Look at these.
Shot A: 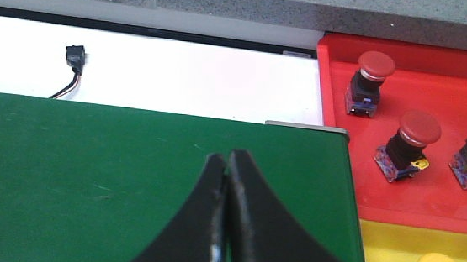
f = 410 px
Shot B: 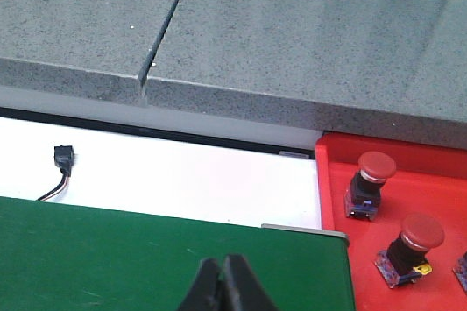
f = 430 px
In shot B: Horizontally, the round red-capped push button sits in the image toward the right.
